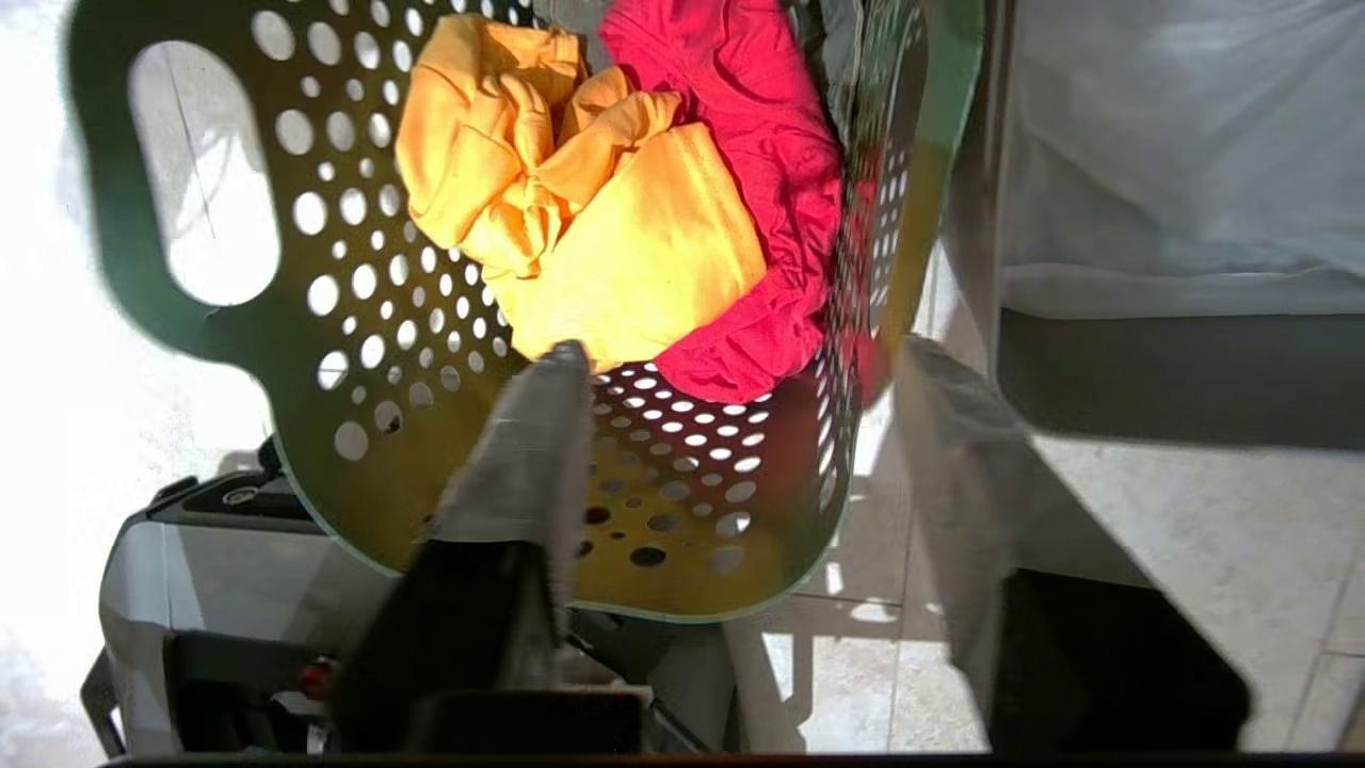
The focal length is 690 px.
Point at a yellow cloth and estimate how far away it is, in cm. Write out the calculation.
Pixel: (594, 211)
Edge pixels: (468, 256), (672, 93)
Apparent size = sqrt((672 - 468)^2 + (256 - 93)^2) = 261 px
Actual size: about 15.8 cm
Depth = focal length * actual size / apparent size = 690 * 15.8 / 261 = 41.8 cm
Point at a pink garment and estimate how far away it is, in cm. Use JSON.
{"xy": [708, 49], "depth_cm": 40.2}
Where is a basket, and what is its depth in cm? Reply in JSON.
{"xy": [381, 361], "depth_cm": 40.7}
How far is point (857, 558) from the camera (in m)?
0.607
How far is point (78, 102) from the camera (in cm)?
23.9
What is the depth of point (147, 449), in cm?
77.6
